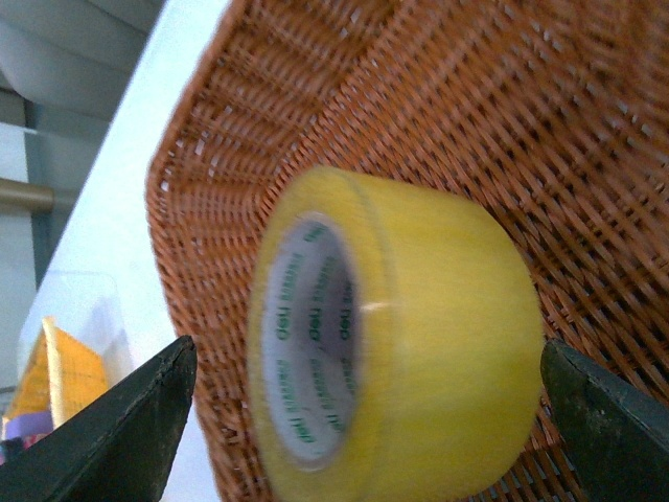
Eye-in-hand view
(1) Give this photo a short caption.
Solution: Roll of yellowish tape in a brown woven basket
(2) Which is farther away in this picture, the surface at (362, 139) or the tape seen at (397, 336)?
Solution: The surface at (362, 139)
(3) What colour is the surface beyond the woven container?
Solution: White
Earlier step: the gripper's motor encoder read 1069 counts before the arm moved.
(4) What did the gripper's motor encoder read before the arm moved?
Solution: The encoder read 1069 counts.
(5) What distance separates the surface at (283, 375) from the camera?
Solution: 148 millimetres
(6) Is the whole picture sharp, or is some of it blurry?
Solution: Some of it is blurry
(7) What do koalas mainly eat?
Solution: Eucalyptus leaves
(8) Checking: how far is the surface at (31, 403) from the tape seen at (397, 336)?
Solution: 626 millimetres
